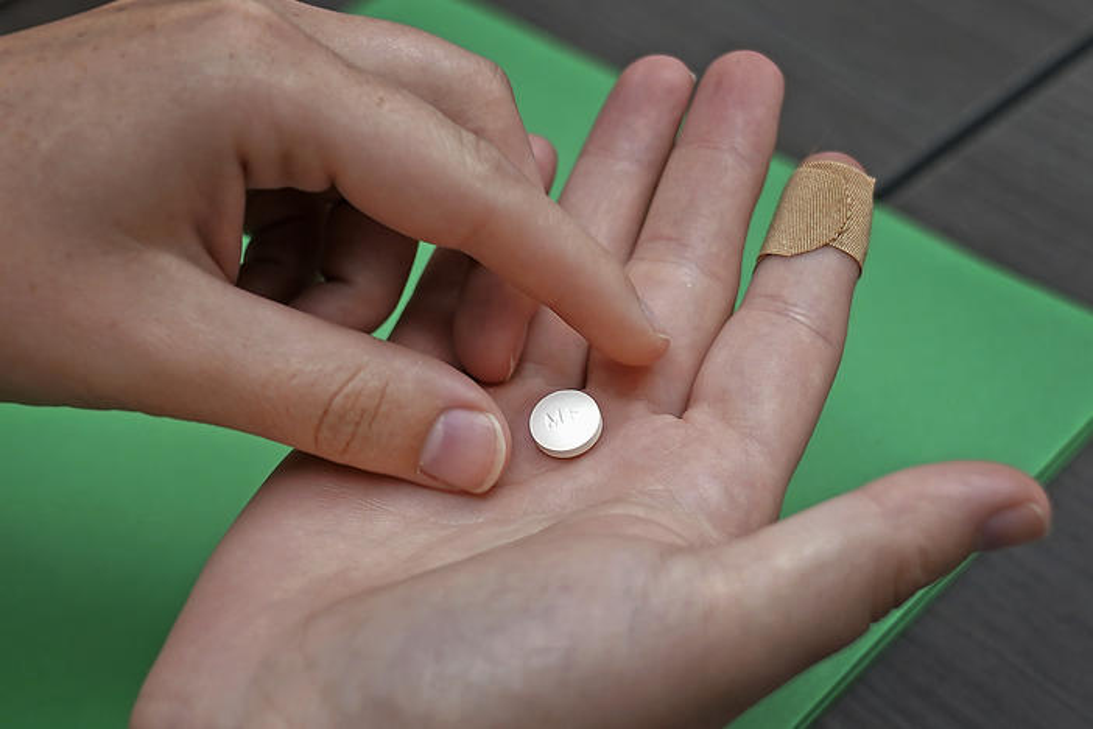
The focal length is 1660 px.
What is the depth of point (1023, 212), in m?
0.303
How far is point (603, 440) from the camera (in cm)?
22.9
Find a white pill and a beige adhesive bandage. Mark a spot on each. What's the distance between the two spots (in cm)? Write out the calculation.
White pill: pixel (565, 424), depth ≈ 22.7 cm
Beige adhesive bandage: pixel (822, 212), depth ≈ 24.3 cm
Gap in the image plane ≈ 4.8 cm
Depth gap = 24.3 − 22.7 = 1.6 cm
Total distance = √(gap in the image plane² + depth gap²) = √(4.8² + 1.6²) = 5.1 cm
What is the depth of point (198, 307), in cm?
20.7
